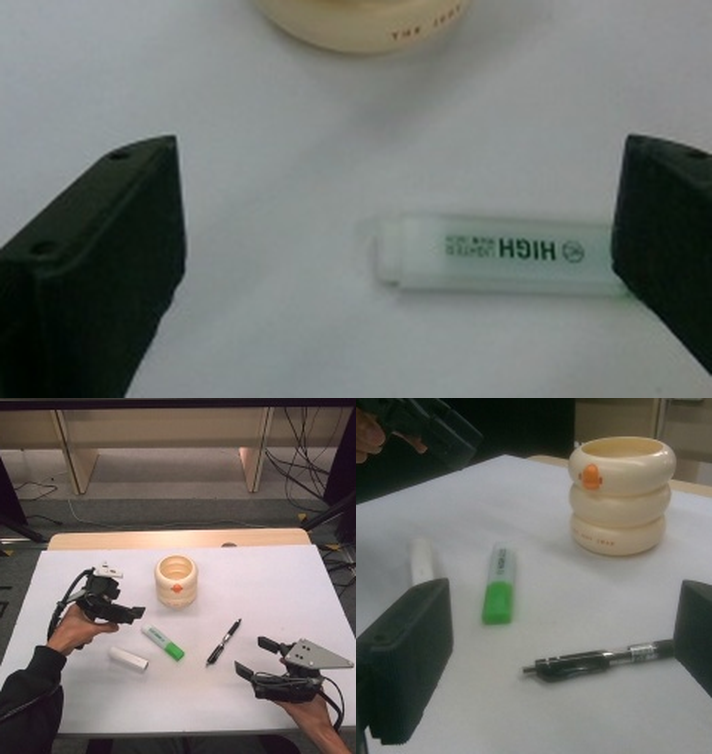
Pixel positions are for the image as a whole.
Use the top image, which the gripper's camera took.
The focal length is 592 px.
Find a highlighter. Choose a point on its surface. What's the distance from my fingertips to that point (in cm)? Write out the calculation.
Where the fingertips would meet: pixel (403, 166), depth: about 11.4 cm
Highlighter: pixel (498, 255), depth: about 19.2 cm
Ahead = object depth - fingertip depth = 19.2 - 11.4 = 7.8 cm
Right of the fingertips: about 3.8 cm
Down from the fingertips: about 3.4 cm
Total distance = sqrt(ahead^2 + right^2 + down^2) = sqrt(7.8^2 + 3.8^2 + 3.4^2) = 9.3 cm
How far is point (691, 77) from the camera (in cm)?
24.6
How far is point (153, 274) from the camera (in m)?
0.08
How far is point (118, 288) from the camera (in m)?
0.07
